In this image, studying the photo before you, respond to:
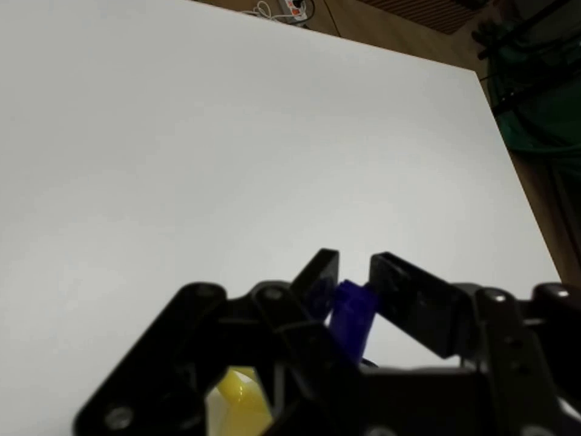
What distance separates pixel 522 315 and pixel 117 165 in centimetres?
27.1

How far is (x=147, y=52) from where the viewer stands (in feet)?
1.159

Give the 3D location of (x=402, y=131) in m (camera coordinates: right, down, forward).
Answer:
(0.130, -0.101, 0.526)

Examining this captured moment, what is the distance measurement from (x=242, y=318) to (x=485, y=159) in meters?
0.591

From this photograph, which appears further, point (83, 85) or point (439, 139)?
point (439, 139)

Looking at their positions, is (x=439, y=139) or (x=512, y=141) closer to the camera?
(x=439, y=139)

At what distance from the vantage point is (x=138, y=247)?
29.7 cm

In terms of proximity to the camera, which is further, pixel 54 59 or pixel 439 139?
pixel 439 139

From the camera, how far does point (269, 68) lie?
42.9cm

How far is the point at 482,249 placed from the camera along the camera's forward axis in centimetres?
54.0

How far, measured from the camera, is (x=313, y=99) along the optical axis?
0.452 meters

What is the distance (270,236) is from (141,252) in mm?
108

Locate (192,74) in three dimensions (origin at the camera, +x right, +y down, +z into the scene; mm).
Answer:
(-83, -122, 373)

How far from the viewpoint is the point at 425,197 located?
50.8 cm

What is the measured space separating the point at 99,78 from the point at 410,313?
0.296 m

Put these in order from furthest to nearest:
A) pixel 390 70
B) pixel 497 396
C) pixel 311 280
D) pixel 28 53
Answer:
pixel 390 70 > pixel 28 53 > pixel 311 280 > pixel 497 396

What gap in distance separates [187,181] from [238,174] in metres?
0.047

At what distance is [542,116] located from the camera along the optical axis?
2.473 metres

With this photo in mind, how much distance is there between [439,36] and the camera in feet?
7.873

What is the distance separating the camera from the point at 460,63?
2454mm

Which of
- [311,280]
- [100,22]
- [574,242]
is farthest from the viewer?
[574,242]

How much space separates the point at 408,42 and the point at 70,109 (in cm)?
216.2

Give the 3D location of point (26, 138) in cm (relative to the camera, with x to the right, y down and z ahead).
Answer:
(-16.9, -5.1, 27.8)
